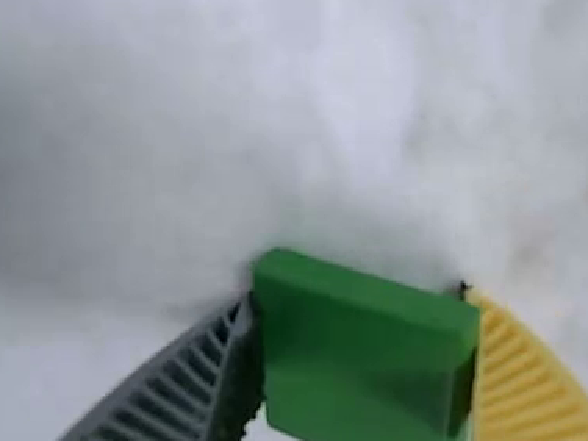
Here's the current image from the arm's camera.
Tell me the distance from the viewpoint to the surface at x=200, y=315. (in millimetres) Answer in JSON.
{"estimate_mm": 123}
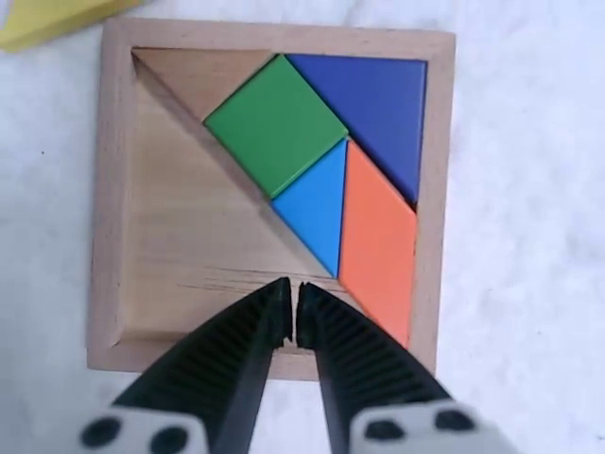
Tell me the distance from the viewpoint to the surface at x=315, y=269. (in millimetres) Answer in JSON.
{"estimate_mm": 149}
